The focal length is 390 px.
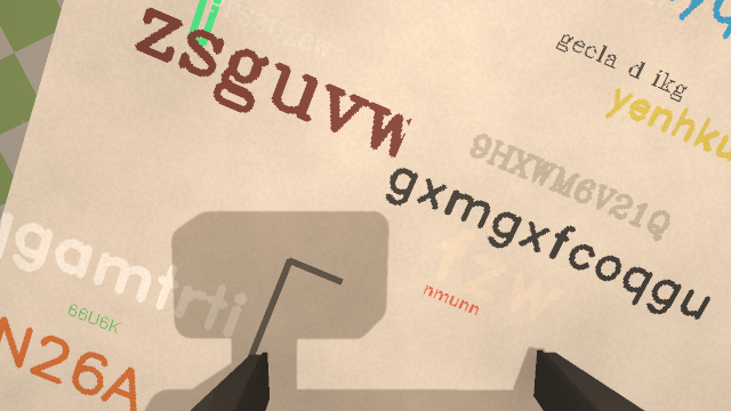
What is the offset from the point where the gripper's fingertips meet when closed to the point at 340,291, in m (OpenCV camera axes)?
(-0.015, -0.020, 0.002)

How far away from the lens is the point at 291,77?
0.298 feet

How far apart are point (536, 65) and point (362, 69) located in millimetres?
40

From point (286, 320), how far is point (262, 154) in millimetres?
42

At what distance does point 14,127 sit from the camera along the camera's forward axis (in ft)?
0.31

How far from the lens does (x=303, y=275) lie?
0.318 ft

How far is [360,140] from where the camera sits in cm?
9.2

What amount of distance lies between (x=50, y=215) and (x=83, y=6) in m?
0.05

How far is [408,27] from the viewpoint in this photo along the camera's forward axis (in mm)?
89

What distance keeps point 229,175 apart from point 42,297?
5.8 cm

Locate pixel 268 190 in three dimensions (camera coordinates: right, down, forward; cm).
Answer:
(-2.3, -0.4, 9.4)

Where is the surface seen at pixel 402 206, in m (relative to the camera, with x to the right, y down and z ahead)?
(0.009, 0.000, 0.094)

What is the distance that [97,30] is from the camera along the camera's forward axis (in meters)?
0.09

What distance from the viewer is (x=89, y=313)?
3.93 inches

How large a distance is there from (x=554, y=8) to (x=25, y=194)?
13.3 centimetres

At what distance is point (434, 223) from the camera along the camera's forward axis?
0.09 m

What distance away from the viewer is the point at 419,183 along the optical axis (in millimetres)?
93

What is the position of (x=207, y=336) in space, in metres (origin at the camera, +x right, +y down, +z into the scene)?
(-0.040, 0.033, 0.100)

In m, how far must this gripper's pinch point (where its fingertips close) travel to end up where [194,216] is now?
0.06

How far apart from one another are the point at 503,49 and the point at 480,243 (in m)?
0.04
